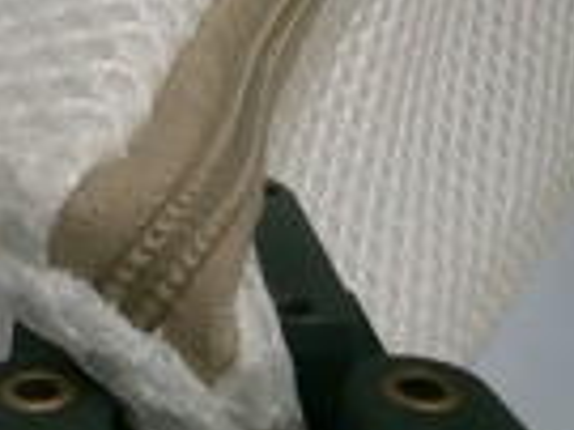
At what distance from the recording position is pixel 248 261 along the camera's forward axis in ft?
0.280

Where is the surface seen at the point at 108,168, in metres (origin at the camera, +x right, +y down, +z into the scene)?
(-0.015, -0.004, 0.078)

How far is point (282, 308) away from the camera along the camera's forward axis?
0.082 metres

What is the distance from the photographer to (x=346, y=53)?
146 mm

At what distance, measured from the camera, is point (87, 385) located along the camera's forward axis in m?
0.071

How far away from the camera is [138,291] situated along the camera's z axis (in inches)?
2.96

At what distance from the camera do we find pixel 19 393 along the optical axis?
70 mm

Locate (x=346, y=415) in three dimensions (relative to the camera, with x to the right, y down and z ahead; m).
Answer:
(0.004, 0.015, 0.070)

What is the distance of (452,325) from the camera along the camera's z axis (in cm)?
15.1

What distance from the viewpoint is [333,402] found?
0.077 metres
